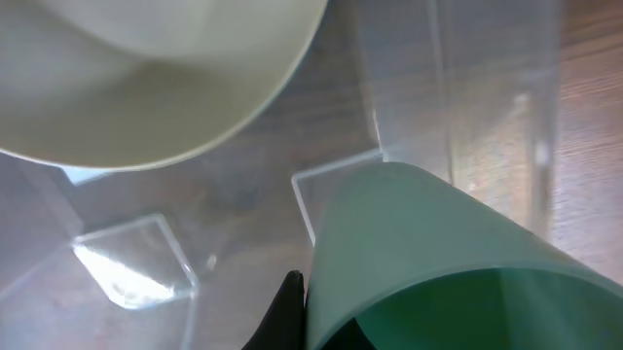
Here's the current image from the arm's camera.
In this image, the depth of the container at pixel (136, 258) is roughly 10 inches.
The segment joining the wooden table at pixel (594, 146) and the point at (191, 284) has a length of 14 inches.
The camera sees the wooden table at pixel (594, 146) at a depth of 10 inches.
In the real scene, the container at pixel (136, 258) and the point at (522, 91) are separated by 13 inches, point to point.
